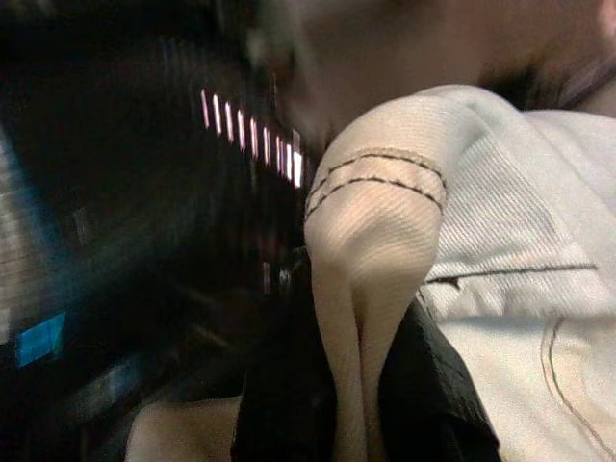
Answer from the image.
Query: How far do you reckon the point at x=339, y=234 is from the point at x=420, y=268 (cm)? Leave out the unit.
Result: 1.4
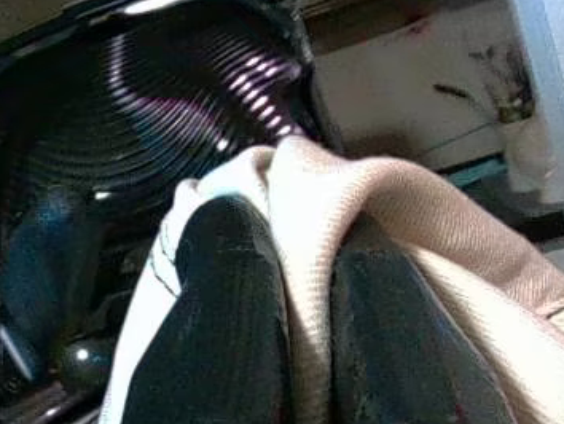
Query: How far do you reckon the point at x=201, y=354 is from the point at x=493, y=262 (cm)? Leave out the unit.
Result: 6.4
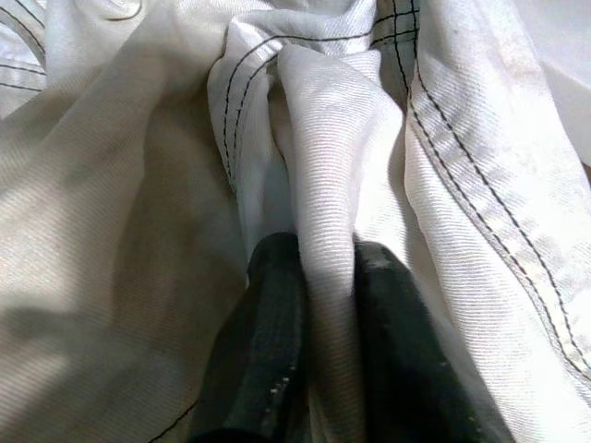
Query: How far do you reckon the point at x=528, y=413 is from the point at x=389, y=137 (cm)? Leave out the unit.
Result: 7.1
